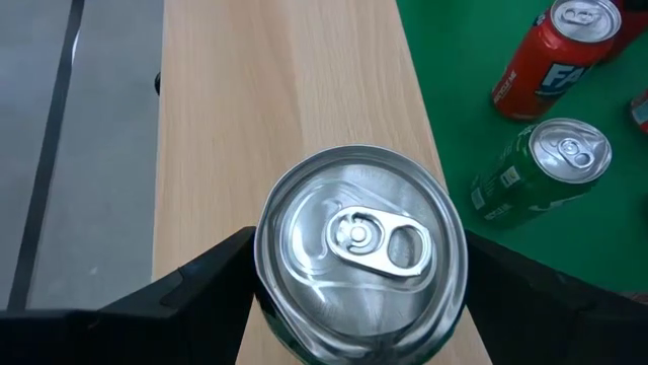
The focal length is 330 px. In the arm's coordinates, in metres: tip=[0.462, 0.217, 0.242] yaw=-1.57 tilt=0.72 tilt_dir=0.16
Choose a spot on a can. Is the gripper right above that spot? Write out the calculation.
Can: pixel (359, 243)
Where the gripper would land: (357, 242)
Offset right in the image ≈ 0.002 m
Offset up in the image ≈ -0.006 m
Image right, in the arm's axes = (cos(yaw), sin(yaw)) = (cos(-1.57), sin(-1.57)) = (0.001, -1.000)
Image up, in the arm's axes = (-sin(yaw), cos(yaw)) = (1.000, 0.001)
Move = offset right × image right + offset up × image up = 0.002 × (0.001, -1.000) + (-0.006) × (1.000, 0.001) = (-0.006, -0.002) m
Target = tip + move = (0.462, 0.217) + (-0.006, -0.002) = (0.456, 0.215) m
Distance to move = √((-0.006)² + (-0.002)²) = 0.006 m
Lined up (within 0.02 m)? 0.006 < 0.02, so yes
